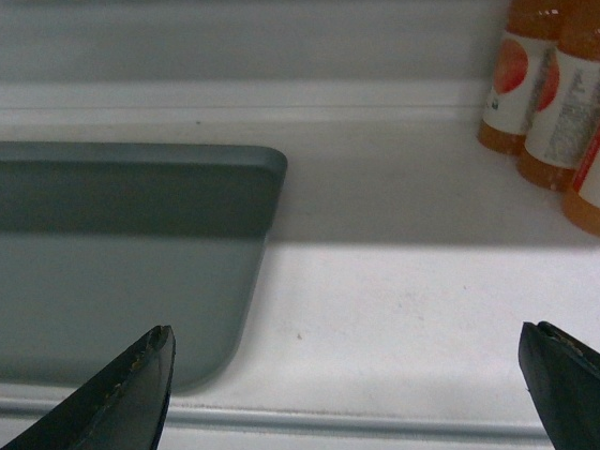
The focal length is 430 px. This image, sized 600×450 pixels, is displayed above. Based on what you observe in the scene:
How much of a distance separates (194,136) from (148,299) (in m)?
0.240

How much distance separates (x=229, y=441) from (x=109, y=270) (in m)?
0.157

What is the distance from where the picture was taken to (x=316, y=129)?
0.478 m

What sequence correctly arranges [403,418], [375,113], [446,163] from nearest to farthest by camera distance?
[403,418]
[446,163]
[375,113]

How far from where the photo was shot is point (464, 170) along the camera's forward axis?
404 millimetres

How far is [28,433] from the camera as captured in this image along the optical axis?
0.066 m

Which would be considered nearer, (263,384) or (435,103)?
(263,384)

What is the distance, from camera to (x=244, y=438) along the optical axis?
216mm

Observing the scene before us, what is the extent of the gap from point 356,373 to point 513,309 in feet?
0.371

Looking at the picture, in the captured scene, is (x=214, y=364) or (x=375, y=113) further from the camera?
(x=375, y=113)

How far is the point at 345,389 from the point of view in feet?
0.753

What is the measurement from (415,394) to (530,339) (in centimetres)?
14.8

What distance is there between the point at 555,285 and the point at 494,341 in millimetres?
72

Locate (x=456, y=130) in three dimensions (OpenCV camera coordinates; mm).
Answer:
(171, -103, 466)

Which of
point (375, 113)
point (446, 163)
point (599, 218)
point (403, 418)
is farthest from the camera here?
point (375, 113)

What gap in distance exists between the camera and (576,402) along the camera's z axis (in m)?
0.079

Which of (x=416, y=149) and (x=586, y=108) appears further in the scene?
(x=416, y=149)

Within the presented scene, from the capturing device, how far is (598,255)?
305 millimetres

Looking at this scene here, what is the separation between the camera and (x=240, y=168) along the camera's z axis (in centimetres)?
41.6

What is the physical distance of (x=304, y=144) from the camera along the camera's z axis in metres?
0.453

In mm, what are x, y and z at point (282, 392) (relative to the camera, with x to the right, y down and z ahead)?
(-10, 91, 230)

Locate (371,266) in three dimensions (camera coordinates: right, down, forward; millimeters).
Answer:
(51, 29, 303)

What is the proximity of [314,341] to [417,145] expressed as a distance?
26.8 centimetres
